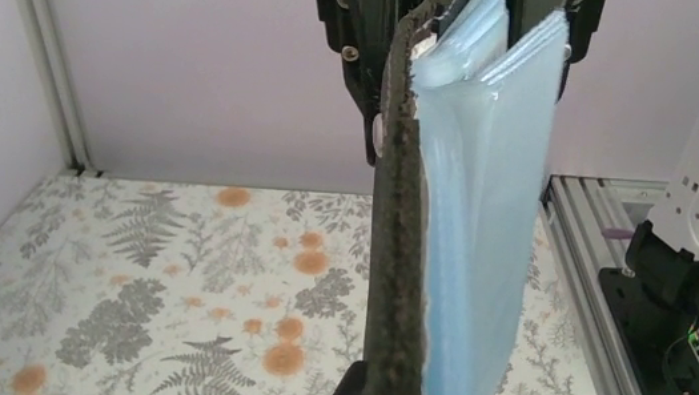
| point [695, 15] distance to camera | 28.2 in |
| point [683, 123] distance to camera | 31.9 in |
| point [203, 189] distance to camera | 32.6 in |
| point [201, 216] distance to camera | 30.7 in |
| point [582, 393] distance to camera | 22.2 in |
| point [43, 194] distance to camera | 31.9 in |
